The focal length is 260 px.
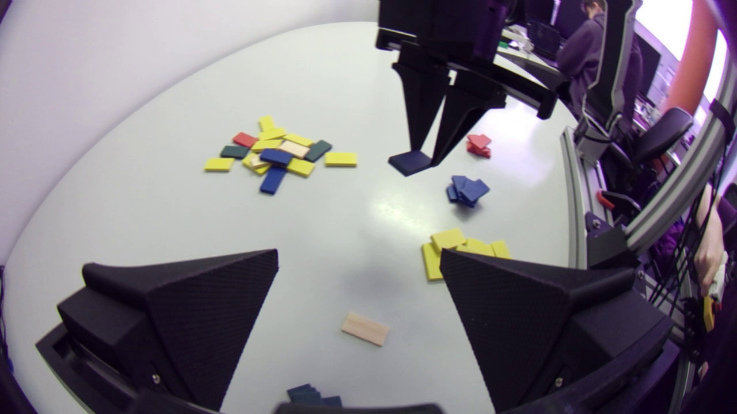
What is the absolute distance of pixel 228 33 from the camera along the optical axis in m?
0.599

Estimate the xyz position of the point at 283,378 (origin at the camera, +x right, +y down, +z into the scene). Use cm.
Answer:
(-6.4, 16.5, 17.7)

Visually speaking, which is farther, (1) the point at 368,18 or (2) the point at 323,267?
(1) the point at 368,18

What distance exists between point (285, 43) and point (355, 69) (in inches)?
11.68

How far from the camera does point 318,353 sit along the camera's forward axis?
0.195 metres

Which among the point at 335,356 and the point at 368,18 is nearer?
the point at 335,356

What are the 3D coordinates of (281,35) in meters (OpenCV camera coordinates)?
(-0.253, -0.507, 0.739)

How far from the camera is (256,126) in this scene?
1.300ft

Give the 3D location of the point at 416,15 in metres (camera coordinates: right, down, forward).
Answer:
(0.031, -0.092, 0.114)

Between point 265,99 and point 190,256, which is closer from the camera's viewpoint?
point 190,256

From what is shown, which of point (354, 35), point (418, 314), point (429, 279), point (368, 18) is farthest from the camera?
point (368, 18)

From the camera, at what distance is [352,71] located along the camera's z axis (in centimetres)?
54.7

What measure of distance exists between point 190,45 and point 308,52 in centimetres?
33.2

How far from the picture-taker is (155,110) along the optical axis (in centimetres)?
43.6

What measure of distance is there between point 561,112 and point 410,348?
29.13 inches

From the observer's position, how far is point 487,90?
0.149 m

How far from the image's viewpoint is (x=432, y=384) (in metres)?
0.178

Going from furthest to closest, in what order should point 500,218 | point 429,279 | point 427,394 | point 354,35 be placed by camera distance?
1. point 354,35
2. point 500,218
3. point 429,279
4. point 427,394

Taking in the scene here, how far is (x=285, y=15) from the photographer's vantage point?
73.7 cm

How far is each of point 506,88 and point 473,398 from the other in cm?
26.3

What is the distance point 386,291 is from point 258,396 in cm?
16.0

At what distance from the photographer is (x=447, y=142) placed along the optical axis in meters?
0.193

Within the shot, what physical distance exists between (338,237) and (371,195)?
0.232 ft
